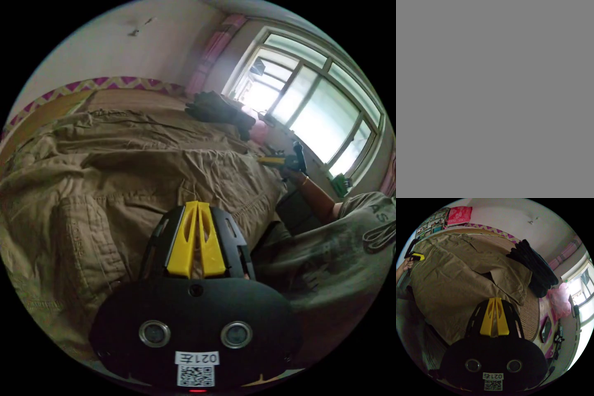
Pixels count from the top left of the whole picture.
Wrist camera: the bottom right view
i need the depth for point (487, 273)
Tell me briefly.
24.1 cm, roughly.
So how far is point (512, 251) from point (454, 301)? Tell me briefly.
Approximately 47.5 cm.
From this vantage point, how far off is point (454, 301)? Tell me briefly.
I'd estimate 14.4 cm.
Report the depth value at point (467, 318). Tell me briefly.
About 14.2 cm from the camera.
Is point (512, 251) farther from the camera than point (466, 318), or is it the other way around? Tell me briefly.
It would be point (512, 251).
